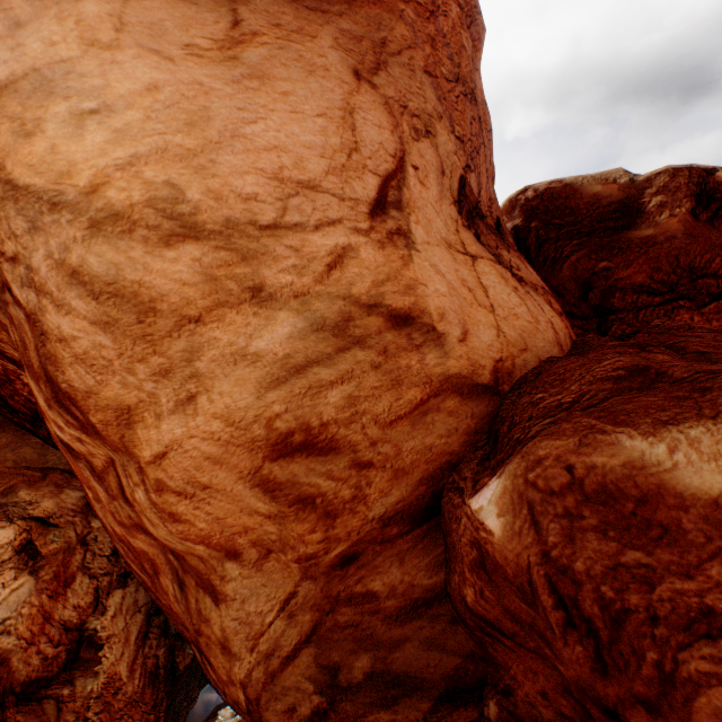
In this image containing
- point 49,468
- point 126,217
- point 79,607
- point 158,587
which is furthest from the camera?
point 49,468

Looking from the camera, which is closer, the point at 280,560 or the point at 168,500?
the point at 168,500

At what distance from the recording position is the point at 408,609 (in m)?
7.01

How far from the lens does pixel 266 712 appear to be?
284 inches

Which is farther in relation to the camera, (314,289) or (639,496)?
(314,289)

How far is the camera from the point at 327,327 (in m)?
6.51

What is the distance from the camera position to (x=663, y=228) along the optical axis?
55.1ft

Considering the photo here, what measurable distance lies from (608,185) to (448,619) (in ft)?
70.6

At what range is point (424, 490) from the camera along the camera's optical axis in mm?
6926

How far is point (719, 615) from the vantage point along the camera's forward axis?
390 cm

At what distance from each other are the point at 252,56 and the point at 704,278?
1875 centimetres

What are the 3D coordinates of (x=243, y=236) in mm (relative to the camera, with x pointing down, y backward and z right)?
(-2068, -5988, -1956)

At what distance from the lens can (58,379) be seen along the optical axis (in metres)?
6.39

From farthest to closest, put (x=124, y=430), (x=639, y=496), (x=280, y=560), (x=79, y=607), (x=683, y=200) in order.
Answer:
1. (x=683, y=200)
2. (x=79, y=607)
3. (x=280, y=560)
4. (x=124, y=430)
5. (x=639, y=496)

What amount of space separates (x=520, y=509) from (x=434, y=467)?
1.87m

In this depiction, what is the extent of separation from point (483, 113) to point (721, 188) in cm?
1194

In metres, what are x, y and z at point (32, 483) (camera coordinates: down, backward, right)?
(3.85, -11.36, -10.35)

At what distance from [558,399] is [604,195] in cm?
1838

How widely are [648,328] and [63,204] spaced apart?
1082 centimetres

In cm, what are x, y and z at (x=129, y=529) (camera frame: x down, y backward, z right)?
(381, -815, -523)

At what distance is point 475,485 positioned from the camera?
624 centimetres

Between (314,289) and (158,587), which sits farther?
(158,587)

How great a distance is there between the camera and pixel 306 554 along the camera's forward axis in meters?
6.67
